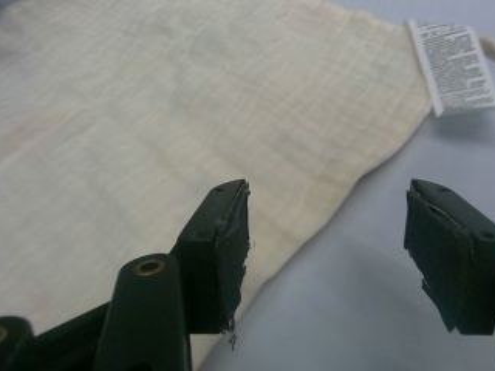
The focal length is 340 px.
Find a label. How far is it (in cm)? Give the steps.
Position in the image: (457, 65)
Edge pixels: (424, 72), (484, 54)
Size in the image = sqrt((484 - 424)**2 + (72 - 54)**2) = 63 px
True size ~ 3.6 cm
Depth = focal length * true size / size in the image = 340 * 3.6 / 63 = 19.4 cm
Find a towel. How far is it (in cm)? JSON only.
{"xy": [164, 116], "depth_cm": 18.2}
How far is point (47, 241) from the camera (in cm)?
15.0
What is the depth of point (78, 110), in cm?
19.1
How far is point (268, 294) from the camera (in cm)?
13.0
